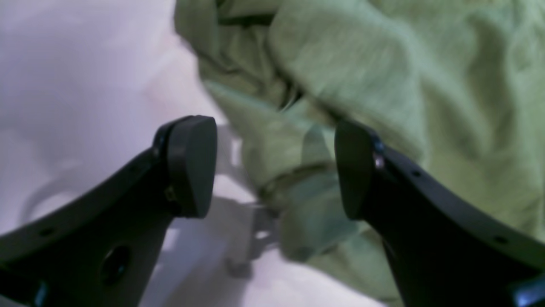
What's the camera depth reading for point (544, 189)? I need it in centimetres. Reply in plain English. From the lens, point (544, 189) is about 17.1 cm away.
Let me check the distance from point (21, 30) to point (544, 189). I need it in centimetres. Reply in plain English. A string stretched from point (21, 30) to point (544, 189) would measure 41.4 cm.
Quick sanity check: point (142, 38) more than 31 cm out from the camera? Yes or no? No.
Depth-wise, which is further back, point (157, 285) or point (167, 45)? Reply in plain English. Between point (167, 45) and point (157, 285), the one that lies farther from the camera is point (157, 285).
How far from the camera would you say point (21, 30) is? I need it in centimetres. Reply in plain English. The distance from the camera to point (21, 30) is 17.4 cm.
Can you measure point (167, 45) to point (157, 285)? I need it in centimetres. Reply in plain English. The segment joining point (167, 45) and point (157, 285) has a length of 19.7 cm.
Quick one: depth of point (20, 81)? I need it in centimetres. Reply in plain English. In camera coordinates, point (20, 81) has a depth of 17.9 cm.
